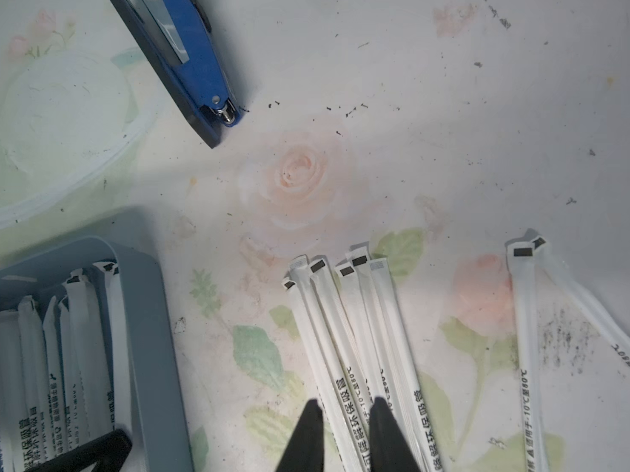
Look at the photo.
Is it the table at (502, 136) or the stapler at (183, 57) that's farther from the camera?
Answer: the stapler
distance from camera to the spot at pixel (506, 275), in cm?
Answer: 17.5 centimeters
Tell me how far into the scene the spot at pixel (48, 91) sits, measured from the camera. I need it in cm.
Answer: 30.0 centimeters
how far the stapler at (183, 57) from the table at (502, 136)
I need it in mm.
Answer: 239 millimeters
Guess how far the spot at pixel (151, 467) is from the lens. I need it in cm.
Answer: 17.6 centimeters
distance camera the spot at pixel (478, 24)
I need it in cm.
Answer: 20.3 centimeters
